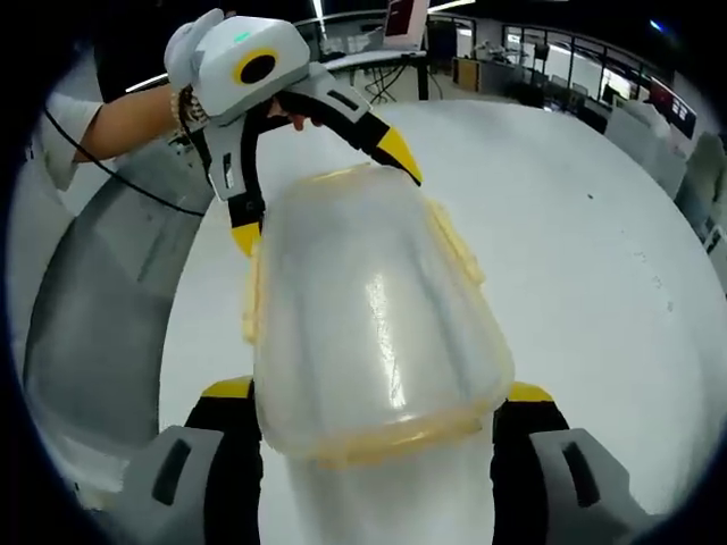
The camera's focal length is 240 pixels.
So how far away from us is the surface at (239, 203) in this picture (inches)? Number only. 5.7
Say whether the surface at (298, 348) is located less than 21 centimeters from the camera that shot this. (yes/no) yes
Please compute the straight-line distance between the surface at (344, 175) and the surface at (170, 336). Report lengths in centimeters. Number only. 24.1
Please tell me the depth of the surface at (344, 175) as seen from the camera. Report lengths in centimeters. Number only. 15.9
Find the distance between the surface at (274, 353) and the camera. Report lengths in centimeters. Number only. 9.3
